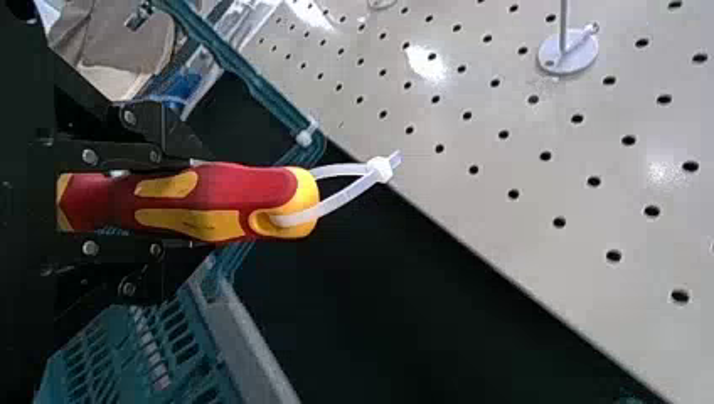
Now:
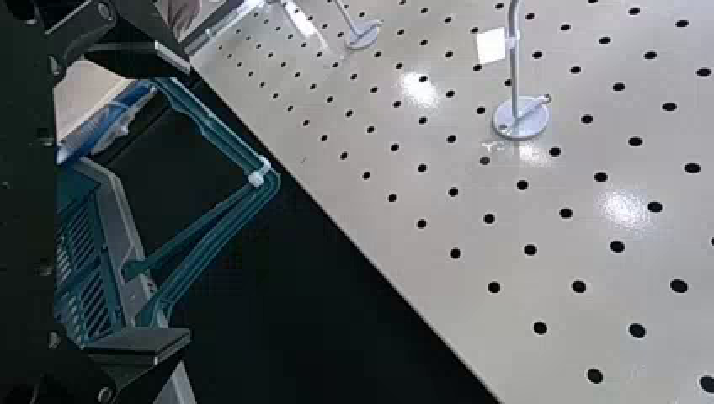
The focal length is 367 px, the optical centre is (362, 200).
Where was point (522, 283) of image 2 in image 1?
[589, 215]
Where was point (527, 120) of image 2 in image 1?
[575, 53]
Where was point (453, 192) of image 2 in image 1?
[504, 135]
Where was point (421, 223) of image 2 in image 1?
[473, 169]
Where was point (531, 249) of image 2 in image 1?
[594, 181]
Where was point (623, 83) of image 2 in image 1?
[680, 1]
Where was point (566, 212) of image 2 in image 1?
[629, 140]
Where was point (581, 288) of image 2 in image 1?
[655, 212]
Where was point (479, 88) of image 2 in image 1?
[518, 28]
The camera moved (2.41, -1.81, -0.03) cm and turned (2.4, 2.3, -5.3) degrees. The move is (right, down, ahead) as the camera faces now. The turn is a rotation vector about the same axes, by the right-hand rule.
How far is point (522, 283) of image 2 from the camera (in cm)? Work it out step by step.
Same point in image 1: (589, 215)
Lens distortion: small
Without the rotation = (589, 215) rotated by (-2.4, -2.3, 5.3) degrees = (567, 250)
Parallax in x = 567 − 522 = 45 px
Pixels from centre = 567 − 362 = 205 px
Depth = (focal length × move right − pixels from centre × move ahead) ÷ parallax = (367 × 2.41 − 205 × (-0.03)) ÷ 45 = (884.47 − (-6.15)) ÷ 45 = 890.62 ÷ 45 = 19.8 cm
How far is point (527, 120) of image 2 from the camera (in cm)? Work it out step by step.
Same point in image 1: (575, 53)
Lens distortion: small
Without the rotation = (575, 53) rotated by (-2.4, -2.3, 5.3) degrees = (564, 92)
Parallax in x = 564 − 527 = 37 px
Pixels from centre = 564 − 362 = 202 px
Depth = (focal length × move right − pixels from centre × move ahead) ÷ parallax = (367 × 2.41 − 202 × (-0.03)) ÷ 37 = (884.47 − (-6.06)) ÷ 37 = 890.53 ÷ 37 = 24.1 cm
